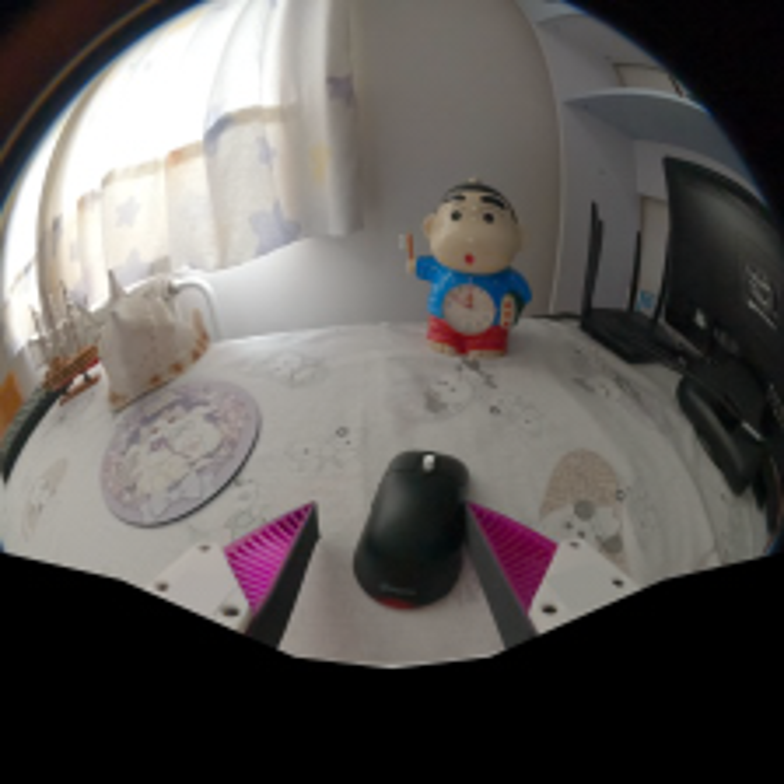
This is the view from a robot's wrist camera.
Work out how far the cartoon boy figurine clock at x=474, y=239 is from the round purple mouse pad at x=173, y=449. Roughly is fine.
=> approximately 389 mm
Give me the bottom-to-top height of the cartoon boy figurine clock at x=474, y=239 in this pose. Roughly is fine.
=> approximately 203 mm
